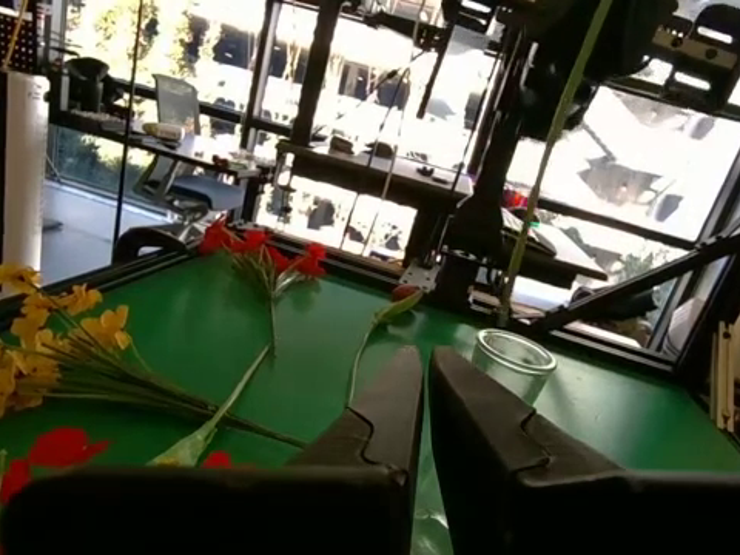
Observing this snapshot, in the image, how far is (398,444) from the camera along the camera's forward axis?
6.3 cm

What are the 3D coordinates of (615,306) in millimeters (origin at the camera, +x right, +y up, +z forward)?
(390, -45, 787)

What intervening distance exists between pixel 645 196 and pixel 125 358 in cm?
368.7

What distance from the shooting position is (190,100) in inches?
124.13

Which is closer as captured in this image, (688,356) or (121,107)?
(688,356)

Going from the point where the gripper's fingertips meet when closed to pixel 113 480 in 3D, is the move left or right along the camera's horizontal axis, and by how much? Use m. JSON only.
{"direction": "left", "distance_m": 0.029}

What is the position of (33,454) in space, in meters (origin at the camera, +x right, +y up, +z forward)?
(-0.200, -0.105, 0.293)

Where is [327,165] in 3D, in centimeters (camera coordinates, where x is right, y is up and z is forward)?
(-9.6, 25.3, 113.6)

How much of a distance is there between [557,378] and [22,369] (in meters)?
0.577

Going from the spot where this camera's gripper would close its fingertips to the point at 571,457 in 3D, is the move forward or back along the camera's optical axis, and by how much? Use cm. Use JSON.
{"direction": "back", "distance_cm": 5.0}

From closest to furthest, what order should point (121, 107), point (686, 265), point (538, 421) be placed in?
point (538, 421), point (686, 265), point (121, 107)

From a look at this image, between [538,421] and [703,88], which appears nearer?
[538,421]

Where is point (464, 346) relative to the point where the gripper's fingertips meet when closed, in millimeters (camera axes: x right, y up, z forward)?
(115, -70, 550)

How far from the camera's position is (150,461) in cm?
33.0

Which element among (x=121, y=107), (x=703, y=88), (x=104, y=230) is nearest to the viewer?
(x=703, y=88)

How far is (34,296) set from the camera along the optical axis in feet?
1.284

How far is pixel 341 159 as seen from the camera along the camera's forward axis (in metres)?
1.127

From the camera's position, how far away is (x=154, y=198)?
3.233 m

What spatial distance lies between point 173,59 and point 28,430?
12.074 ft

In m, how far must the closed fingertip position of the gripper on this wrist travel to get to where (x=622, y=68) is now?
0.275

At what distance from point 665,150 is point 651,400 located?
326.7 cm

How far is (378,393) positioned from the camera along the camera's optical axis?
0.260 feet

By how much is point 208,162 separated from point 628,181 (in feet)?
9.004

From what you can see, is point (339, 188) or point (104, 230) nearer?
point (339, 188)

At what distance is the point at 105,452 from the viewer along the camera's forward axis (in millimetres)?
327

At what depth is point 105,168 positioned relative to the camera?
348.3cm

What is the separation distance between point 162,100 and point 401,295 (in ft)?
8.946
